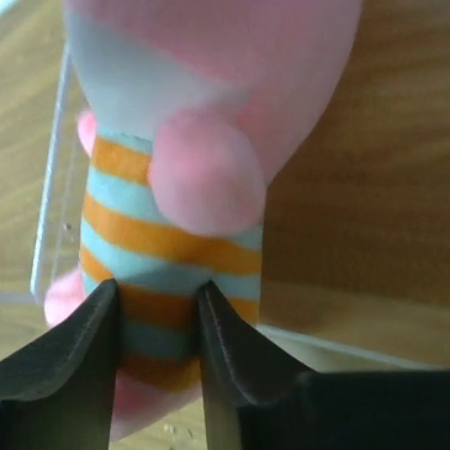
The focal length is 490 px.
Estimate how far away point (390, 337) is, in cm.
17.0
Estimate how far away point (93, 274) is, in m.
0.145
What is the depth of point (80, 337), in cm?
9.8
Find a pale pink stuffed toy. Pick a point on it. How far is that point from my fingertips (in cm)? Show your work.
Where the fingertips would meet: at (158, 291), depth ~ 14.9 cm
Pale pink stuffed toy: at (212, 36), depth ~ 11.5 cm
Ahead = object depth - fingertip depth = 11.5 - 14.9 = -3.4 cm
Right of the fingertips ~ 1.4 cm
Down from the fingertips ~ -6.5 cm
Total distance = sqrt(ahead**2 + right**2 + down**2) = sqrt((-3.4)**2 + 1.4**2 + (-6.5)**2) = 7.5 cm
